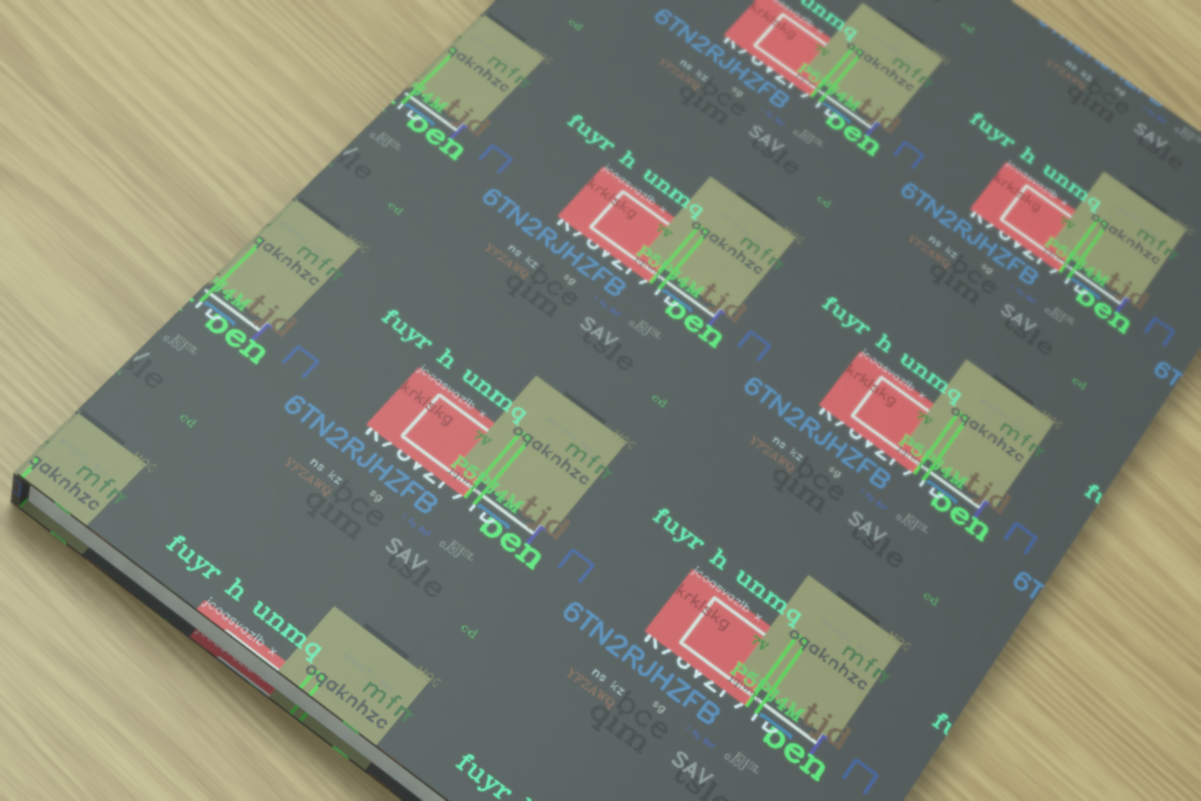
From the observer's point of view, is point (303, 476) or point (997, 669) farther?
point (997, 669)

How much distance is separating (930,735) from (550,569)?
3.03 inches

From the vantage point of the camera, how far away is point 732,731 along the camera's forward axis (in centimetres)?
44.9

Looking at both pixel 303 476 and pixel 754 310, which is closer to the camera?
pixel 303 476

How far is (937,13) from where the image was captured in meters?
0.551

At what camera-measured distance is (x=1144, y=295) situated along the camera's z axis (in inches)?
20.67

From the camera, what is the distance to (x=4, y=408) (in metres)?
0.460

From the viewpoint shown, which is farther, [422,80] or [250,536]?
[422,80]

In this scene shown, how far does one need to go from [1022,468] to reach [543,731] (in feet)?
0.387

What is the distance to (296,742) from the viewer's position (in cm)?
44.1

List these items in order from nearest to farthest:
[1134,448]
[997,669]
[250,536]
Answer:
[250,536] → [997,669] → [1134,448]

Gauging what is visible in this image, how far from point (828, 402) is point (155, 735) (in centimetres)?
14.7

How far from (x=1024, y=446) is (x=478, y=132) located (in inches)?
5.00

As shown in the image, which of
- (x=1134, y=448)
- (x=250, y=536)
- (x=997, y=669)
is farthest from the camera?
(x=1134, y=448)

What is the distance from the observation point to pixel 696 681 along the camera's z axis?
0.453 meters

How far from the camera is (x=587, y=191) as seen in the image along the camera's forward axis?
502 millimetres

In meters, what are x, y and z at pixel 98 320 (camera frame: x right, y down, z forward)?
(-0.096, -0.015, 0.474)

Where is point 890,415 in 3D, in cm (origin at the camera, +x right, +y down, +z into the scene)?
(5.8, 0.3, 49.3)

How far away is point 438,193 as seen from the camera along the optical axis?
493 mm

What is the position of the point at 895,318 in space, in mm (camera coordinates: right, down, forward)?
(60, -17, 506)

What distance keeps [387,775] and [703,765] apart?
0.057 meters

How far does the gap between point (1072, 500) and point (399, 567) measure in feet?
0.454

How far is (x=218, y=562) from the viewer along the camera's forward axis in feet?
1.446
